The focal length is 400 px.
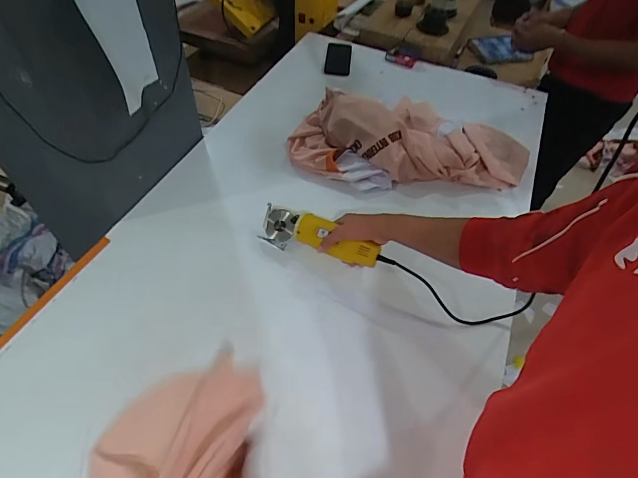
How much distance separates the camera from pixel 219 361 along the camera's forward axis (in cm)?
64.7

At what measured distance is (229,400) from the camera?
0.599 metres

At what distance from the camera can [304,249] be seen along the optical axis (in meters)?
0.780

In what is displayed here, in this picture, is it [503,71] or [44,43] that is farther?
[503,71]

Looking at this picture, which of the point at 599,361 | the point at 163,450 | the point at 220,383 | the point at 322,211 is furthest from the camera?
the point at 322,211

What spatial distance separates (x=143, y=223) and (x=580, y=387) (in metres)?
0.792

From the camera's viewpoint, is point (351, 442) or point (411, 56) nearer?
point (351, 442)

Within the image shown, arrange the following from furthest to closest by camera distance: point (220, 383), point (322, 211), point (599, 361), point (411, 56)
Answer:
point (411, 56) → point (322, 211) → point (220, 383) → point (599, 361)

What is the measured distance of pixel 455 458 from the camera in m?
0.591

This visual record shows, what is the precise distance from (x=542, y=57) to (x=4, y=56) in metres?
1.473

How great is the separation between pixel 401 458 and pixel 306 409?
0.158 meters

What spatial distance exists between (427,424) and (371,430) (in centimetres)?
8.8

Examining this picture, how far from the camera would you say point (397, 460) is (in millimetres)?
595

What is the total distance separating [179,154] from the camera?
0.960 meters

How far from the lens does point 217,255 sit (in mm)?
831

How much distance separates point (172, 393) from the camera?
0.595m

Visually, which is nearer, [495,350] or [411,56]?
[495,350]

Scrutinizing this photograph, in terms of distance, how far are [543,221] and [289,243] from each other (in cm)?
45.5

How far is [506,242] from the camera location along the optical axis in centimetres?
50.8

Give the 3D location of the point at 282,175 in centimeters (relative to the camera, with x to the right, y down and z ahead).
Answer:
(-8.2, -14.3, 89.8)

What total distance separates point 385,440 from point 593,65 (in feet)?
4.281

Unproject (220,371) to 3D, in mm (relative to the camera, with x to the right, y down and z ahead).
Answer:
(-156, 211, 632)

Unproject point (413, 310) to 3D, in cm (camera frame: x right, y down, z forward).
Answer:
(17.1, 13.0, 72.5)
